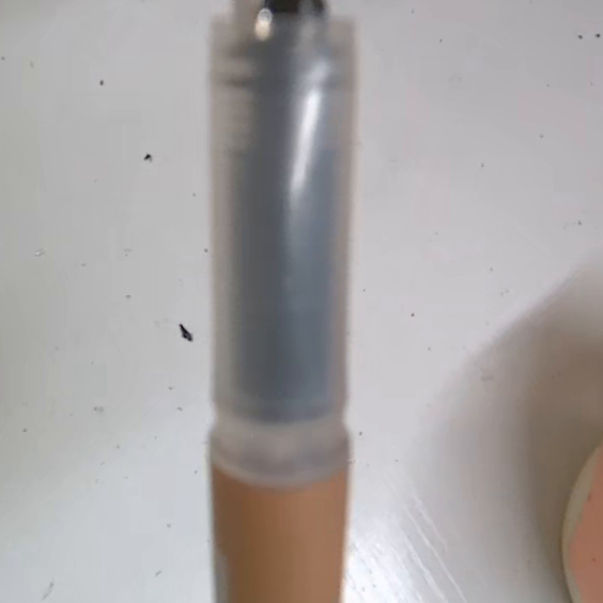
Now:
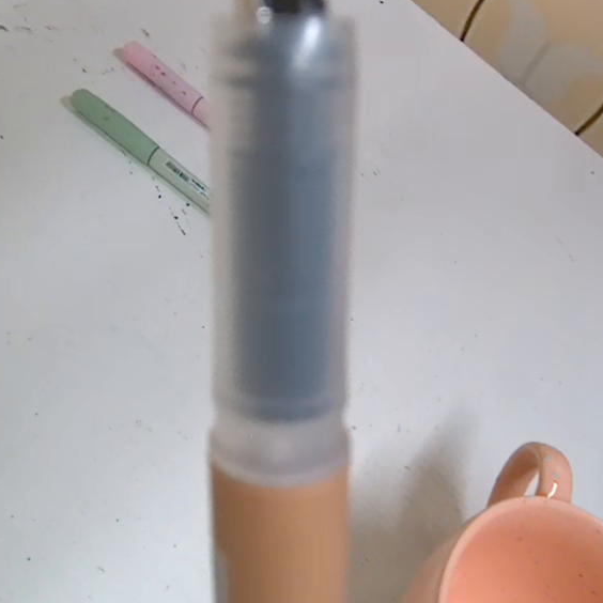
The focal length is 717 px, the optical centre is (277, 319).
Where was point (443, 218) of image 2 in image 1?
out of view
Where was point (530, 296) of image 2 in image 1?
out of view
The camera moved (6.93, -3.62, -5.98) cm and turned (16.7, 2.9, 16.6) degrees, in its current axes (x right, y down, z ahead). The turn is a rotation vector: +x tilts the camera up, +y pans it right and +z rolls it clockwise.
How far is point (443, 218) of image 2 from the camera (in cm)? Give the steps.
In image 1: out of view, so can't triangulate
Depth by eye: about 48.0 cm
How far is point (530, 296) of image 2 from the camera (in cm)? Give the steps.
In image 1: out of view, so can't triangulate
Depth by eye: about 46.9 cm
